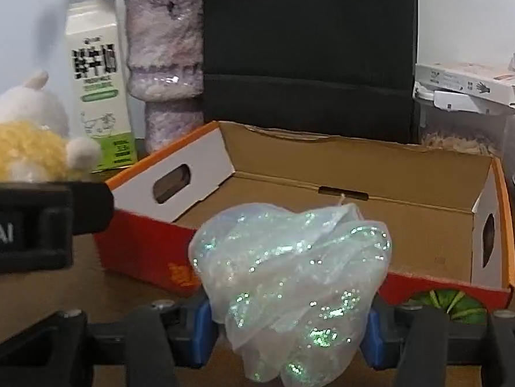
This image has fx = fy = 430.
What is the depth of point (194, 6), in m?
0.492
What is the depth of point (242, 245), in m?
0.114
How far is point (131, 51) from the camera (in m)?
0.514
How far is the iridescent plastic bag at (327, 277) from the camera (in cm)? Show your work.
Physical span ~ 4.9 cm
Edge pixels: (216, 322), (390, 252)
Span in pixels = sqrt((390 - 216)**2 + (322 - 252)**2) = 188 px
Distance = focal length * physical span / span in pixels = 430 * 4.9 / 188 = 11.2 cm
